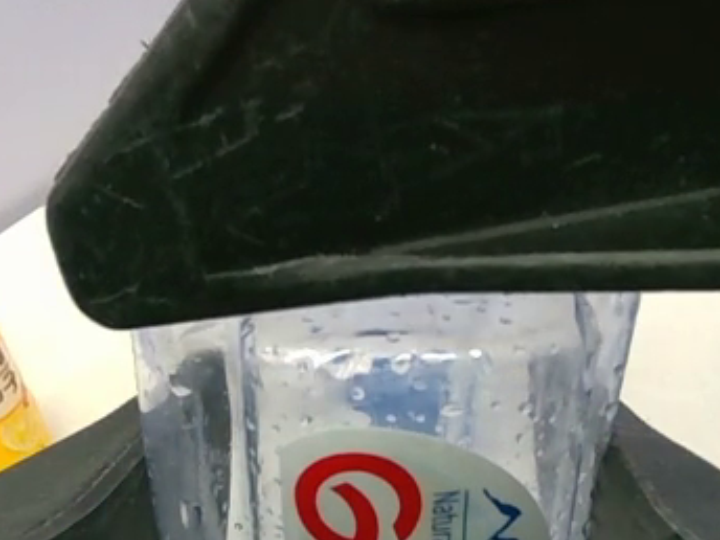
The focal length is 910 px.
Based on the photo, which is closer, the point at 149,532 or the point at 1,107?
the point at 149,532

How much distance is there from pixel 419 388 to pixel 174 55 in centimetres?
3.4

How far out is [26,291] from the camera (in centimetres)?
75.2

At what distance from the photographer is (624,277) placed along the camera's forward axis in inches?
2.71

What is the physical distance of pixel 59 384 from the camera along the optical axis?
681 millimetres

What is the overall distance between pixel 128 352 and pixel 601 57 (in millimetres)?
669

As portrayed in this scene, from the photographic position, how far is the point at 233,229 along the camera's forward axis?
7.2 centimetres

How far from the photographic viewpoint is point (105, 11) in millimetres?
805

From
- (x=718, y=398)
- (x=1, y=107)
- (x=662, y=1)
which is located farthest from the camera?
(x=1, y=107)

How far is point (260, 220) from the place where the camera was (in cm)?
7.2

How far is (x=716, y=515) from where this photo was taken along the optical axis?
0.079m

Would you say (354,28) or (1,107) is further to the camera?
(1,107)

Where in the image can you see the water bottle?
[417, 465]

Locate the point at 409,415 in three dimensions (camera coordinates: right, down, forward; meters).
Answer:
(0.004, 0.013, 0.078)

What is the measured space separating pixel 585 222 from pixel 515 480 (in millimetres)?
26

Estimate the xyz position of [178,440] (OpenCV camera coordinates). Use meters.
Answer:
(-0.018, 0.017, 0.092)

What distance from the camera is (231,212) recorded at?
0.235 ft

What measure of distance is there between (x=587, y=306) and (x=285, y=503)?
0.034 metres
